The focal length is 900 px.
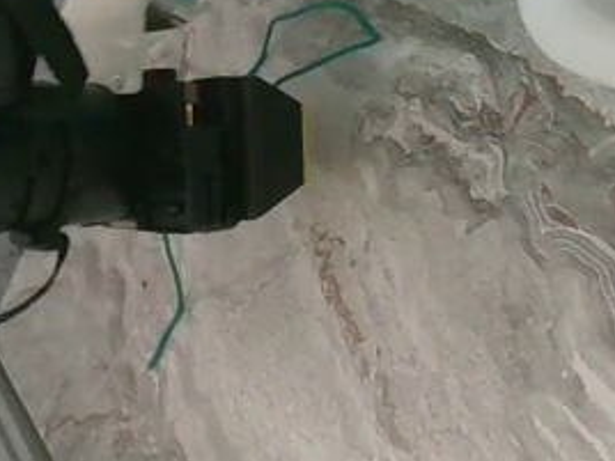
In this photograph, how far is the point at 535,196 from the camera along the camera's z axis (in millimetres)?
341

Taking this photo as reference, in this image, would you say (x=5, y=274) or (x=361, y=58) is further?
(x=5, y=274)

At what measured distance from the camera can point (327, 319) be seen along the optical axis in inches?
16.04

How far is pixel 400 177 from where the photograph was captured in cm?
39.8

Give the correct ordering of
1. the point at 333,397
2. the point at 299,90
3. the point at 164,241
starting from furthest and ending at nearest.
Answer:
the point at 164,241 > the point at 299,90 > the point at 333,397

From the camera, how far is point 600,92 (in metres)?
0.333

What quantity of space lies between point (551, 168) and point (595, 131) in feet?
0.067

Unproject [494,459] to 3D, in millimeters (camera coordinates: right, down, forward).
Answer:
(66, 81, 323)

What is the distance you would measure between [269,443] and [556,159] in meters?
0.182

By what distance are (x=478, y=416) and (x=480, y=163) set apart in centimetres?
10.1

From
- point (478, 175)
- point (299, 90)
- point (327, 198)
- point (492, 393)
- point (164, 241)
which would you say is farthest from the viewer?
point (164, 241)

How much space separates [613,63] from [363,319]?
0.206 m

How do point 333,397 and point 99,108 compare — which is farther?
point 333,397

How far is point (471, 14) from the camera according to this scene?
0.393 m

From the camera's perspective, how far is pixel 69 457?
21.47 inches

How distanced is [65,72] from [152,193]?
0.076 meters

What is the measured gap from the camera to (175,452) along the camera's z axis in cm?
46.5

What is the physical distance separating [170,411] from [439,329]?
18.4 centimetres

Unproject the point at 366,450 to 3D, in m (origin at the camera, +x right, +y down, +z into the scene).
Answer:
(0.023, 0.090, 0.368)

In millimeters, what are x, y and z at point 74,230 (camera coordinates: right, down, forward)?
(-166, 0, 629)

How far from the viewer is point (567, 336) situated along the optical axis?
0.315m

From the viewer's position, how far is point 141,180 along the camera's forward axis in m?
0.359

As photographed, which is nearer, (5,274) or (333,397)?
(333,397)
